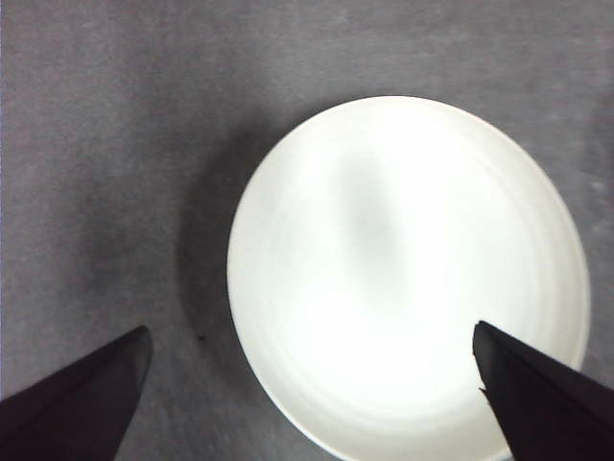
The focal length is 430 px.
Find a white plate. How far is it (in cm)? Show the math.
Pixel: (408, 279)
Edge pixels: (227, 278), (588, 278)
Size in the image = 588 − 227 = 361 px
Real size ≈ 20.6 cm
Distance from the camera = focal length × real size / size in the image = 430 × 20.6 / 361 = 24.5 cm
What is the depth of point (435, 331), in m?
0.26
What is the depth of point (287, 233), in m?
0.25
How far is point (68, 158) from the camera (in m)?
0.24
